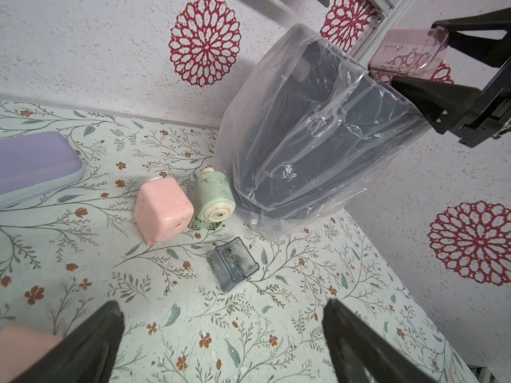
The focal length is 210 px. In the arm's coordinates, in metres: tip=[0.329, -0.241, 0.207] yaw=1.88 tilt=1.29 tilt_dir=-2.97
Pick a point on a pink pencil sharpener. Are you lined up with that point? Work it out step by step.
Pink pencil sharpener: at (163, 209)
Going straight down, the gripper lands at: (148, 373)
Error right in the picture ≈ -0.032 m (measured in the arm's xy plane; from this camera angle, the point appears right of the landing spot)
Error up in the picture ≈ 0.141 m
Picture right, in the arm's axes = (cos(yaw), sin(yaw)) = (cos(1.88), sin(1.88)) = (-0.304, 0.953)
Picture up, in the arm's axes = (-sin(yaw), cos(yaw)) = (-0.953, -0.304)
Move = error right × picture right + error up × picture up = -0.032 × (-0.304, 0.953) + 0.141 × (-0.953, -0.304) = (-0.125, -0.073) m
New position = tip + move = (0.329, -0.241) + (-0.125, -0.073) = (0.204, -0.314) m
Length of the move = √((-0.125)² + (-0.073)²) = 0.145 m
Lined up (within 0.02 m)? 0.145 ≥ 0.02, so no
